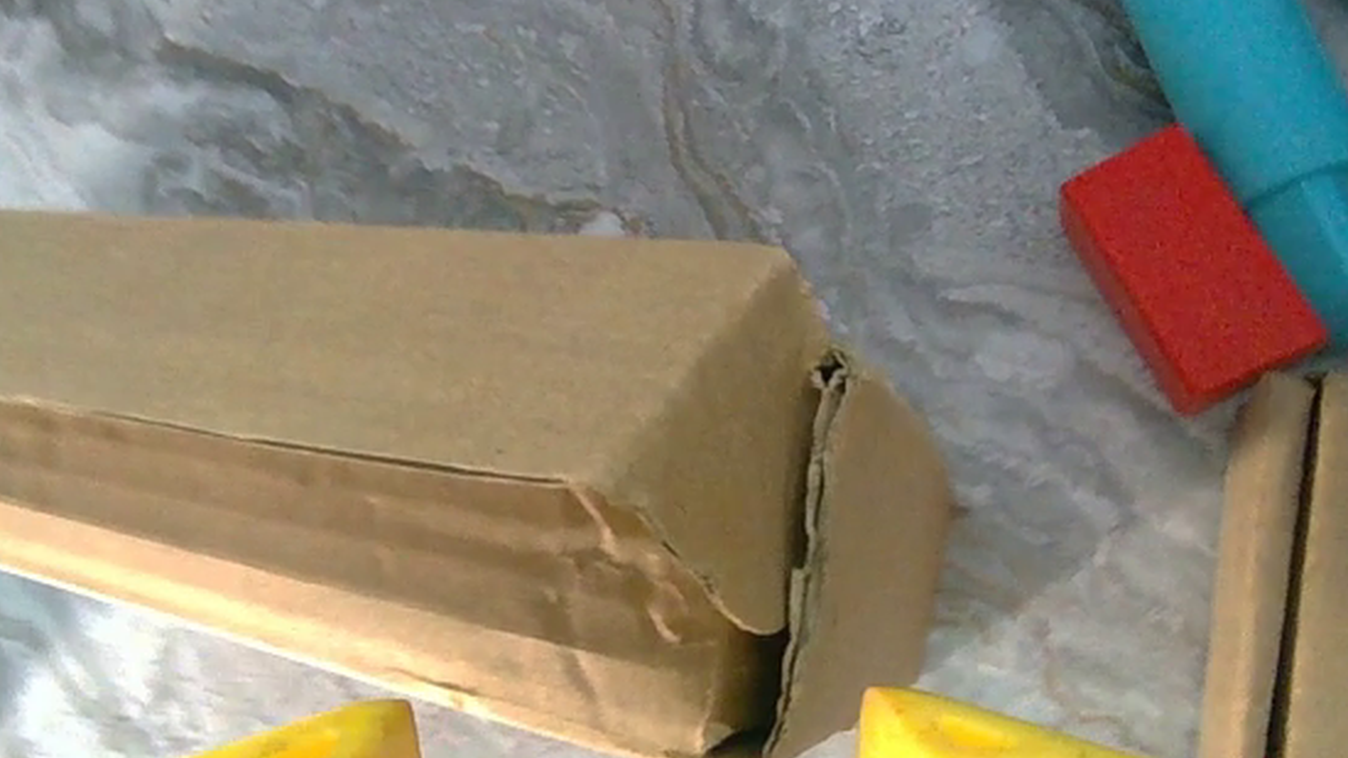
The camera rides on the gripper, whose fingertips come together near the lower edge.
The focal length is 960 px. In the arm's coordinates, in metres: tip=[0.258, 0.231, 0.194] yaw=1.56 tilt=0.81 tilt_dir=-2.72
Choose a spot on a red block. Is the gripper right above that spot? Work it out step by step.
Red block: at (1189, 266)
Spot straight below the gripper: (723, 722)
Error right in the picture ≈ 0.074 m
Error up in the picture ≈ 0.089 m
Picture right, in the arm's axes = (cos(yaw), sin(yaw)) = (cos(1.56), sin(1.56)) = (0.011, 1.000)
Picture up, in the arm's axes = (-sin(yaw), cos(yaw)) = (-1.000, 0.011)
Move = error right × picture right + error up × picture up = 0.074 × (0.011, 1.000) + 0.089 × (-1.000, 0.011) = (-0.088, 0.075) m
Goal = tip + move = (0.258, 0.231) + (-0.088, 0.075) = (0.170, 0.306) m
Length of the move = √((-0.088)² + 0.075²) = 0.116 m
Lined up (within 0.02 m)? 0.116 ≥ 0.02, so no
